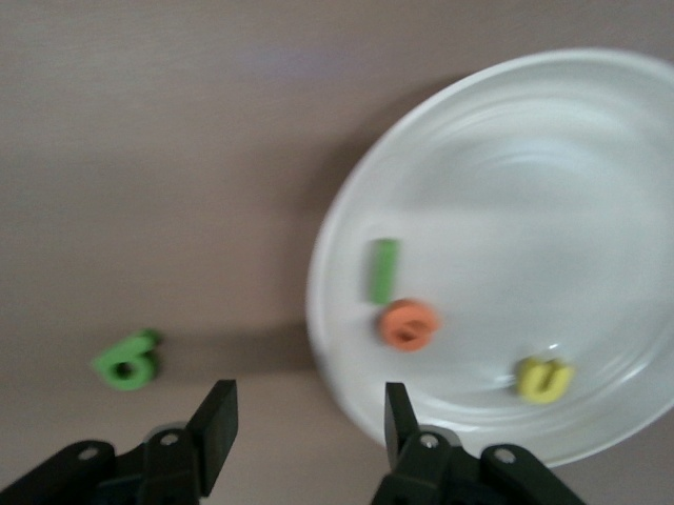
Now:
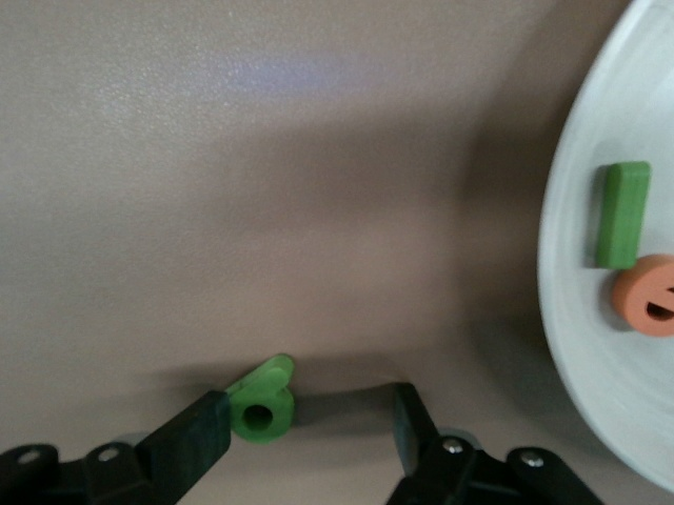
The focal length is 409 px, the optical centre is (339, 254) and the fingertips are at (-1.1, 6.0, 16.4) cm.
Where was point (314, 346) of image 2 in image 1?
[174, 324]
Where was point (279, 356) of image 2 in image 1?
[145, 329]
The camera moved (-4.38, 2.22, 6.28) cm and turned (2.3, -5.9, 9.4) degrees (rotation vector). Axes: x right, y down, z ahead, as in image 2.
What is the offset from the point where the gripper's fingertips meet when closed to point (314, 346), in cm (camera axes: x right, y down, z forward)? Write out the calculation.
Match in image 1: (174, 324)
Lens distortion: small
Without the rotation = (174, 324) rotated by (-2.3, 5.9, -9.4) degrees = (234, 360)
Shift in x = 234 - 314 = -80 px
Pixels from centre = 234 - 339 = -105 px
Depth = (focal length * move right - pixels from centre * move ahead) / shift = (409 * (-4.38) - (-105) * 6.28) / (-80) = (-1791.42 - (-659.4)) / (-80) = -1132.02 / (-80) = 14.2 cm
Right of the camera = (x - centre x) * depth / focal length = (314 - 339) * 14.2 / 409 = -0.9 cm
Down from the camera = (y - centre y) * depth / focal length = (346 - 254) * 14.2 / 409 = 3.2 cm
Offset = (right, down, depth) - fingertips = (-0.9, 3.2, 14.2) - (-1.1, 6.0, 16.4) = (0.2, -2.8, -2.2) cm
Between the fingers? no
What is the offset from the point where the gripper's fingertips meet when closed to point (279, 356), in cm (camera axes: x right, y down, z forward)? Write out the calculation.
Match in image 1: (145, 329)
Lens distortion: small
Without the rotation = (145, 329) rotated by (-2.3, 5.9, -9.4) degrees = (208, 369)
Shift in x = 208 - 279 = -71 px
Pixels from centre = 208 - 339 = -131 px
Depth = (focal length * move right - pixels from centre * move ahead) / shift = (409 * (-4.38) - (-131) * 6.28) / (-71) = (-1791.42 - (-822.68)) / (-71) = -968.74 / (-71) = 13.6 cm
Right of the camera = (x - centre x) * depth / focal length = (279 - 339) * 13.6 / 409 = -2.0 cm
Down from the camera = (y - centre y) * depth / focal length = (356 - 254) * 13.6 / 409 = 3.4 cm
Offset = (right, down, depth) - fingertips = (-2.0, 3.4, 13.6) - (-1.1, 6.0, 16.4) = (-0.9, -2.6, -2.8) cm
Between the fingers? no
